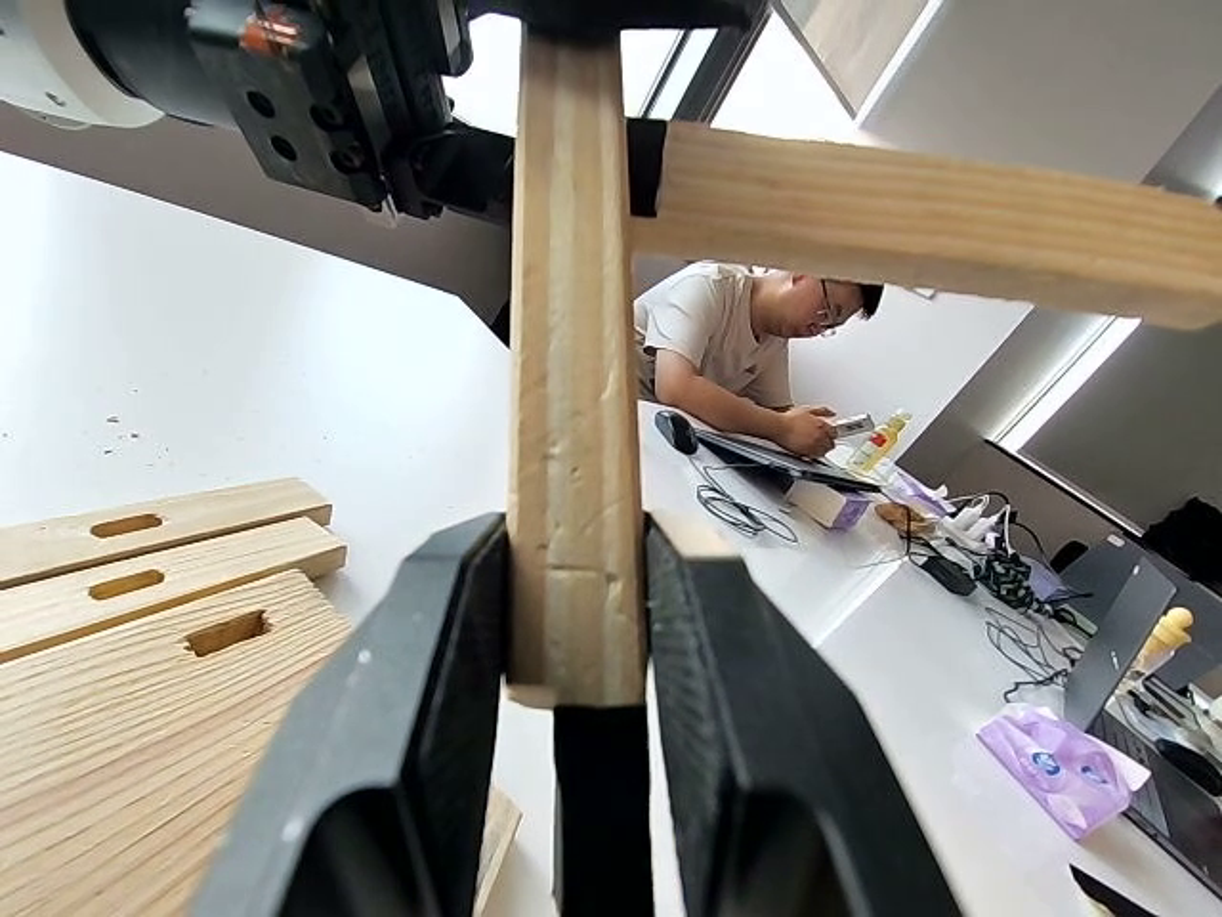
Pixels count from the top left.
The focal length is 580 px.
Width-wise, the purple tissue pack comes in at 0.079 m.
